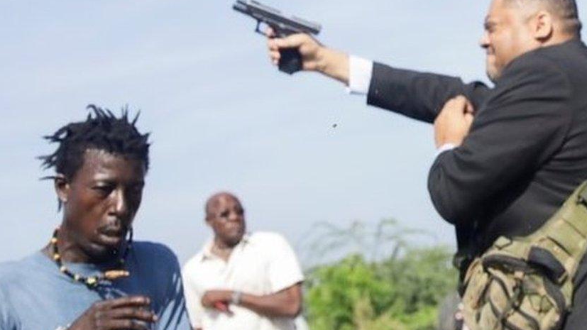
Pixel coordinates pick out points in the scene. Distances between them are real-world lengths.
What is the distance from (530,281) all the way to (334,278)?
9199mm

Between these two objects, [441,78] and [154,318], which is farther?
[441,78]

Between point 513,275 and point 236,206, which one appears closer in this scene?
point 513,275

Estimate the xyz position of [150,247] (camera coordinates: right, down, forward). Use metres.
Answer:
(-0.44, 0.25, 5.83)

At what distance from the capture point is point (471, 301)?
228 inches

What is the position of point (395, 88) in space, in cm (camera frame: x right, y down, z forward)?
(34, -26, 646)

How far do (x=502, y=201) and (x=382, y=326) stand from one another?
9046 millimetres

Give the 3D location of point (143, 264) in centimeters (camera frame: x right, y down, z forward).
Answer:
(-45, 30, 574)

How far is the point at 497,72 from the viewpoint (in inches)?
238

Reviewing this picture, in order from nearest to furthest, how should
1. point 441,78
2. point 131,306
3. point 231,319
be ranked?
point 131,306
point 441,78
point 231,319

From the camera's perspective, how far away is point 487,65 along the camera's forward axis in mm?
6104

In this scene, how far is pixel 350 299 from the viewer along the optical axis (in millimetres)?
14817

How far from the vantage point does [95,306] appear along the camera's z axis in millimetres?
5278

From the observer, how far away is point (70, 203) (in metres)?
5.68

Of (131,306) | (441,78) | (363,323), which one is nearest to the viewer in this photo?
(131,306)

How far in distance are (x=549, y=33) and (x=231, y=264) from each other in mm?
5357

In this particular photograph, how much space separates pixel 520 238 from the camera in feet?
18.5

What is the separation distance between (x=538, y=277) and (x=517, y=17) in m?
0.85

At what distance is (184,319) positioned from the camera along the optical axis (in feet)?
18.9

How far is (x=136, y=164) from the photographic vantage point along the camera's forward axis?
18.8 ft

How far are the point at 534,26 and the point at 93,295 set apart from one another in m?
1.60

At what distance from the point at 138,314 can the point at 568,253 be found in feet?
4.23
